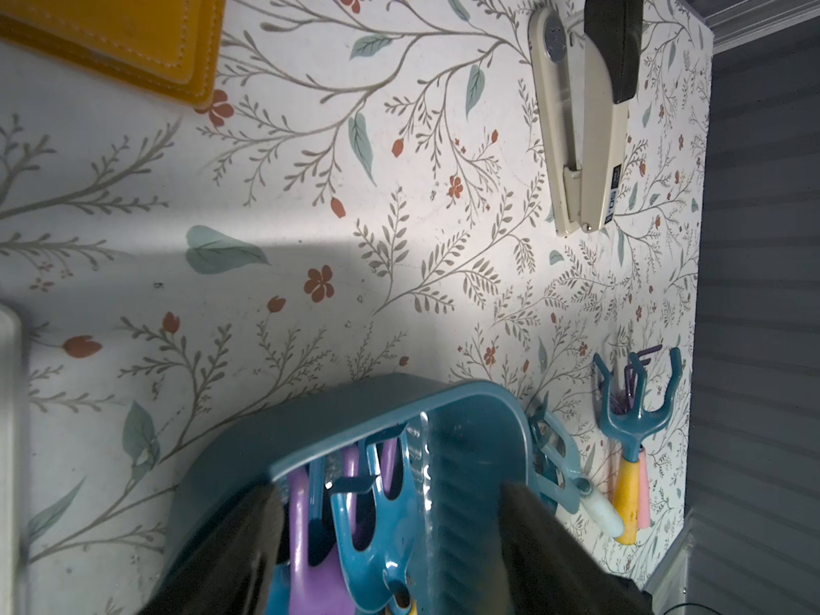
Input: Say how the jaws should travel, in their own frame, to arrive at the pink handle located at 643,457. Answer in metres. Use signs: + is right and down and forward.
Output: [0.285, 0.222, 0.206]
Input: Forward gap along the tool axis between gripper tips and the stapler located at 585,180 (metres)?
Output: 0.204
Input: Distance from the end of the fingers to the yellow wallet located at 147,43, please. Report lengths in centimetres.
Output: 14.9
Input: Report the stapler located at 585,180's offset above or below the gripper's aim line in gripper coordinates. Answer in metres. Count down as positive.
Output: -0.051
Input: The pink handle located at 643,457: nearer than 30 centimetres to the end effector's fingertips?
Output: Nope.
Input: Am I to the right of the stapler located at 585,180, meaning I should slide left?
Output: Nope.
